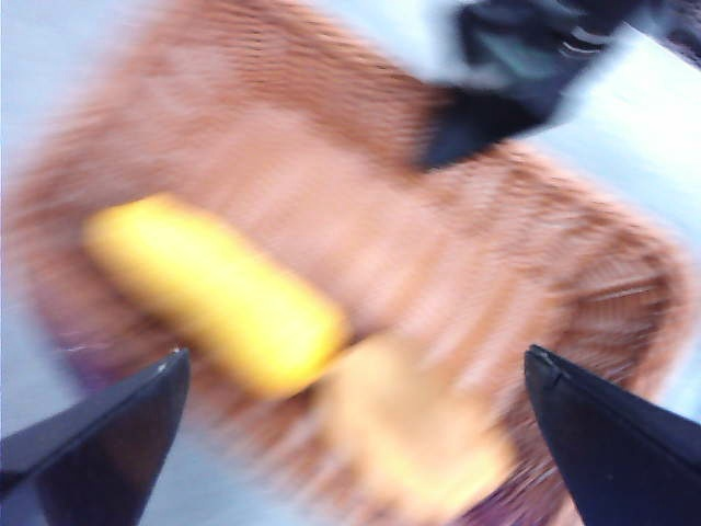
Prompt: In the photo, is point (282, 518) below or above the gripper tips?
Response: below

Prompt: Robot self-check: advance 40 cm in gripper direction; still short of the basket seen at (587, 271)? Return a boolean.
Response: false

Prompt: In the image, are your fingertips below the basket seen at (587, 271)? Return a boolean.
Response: true

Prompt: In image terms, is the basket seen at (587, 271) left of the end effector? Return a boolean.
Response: false

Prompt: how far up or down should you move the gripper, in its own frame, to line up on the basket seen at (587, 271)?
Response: 3.3 cm down

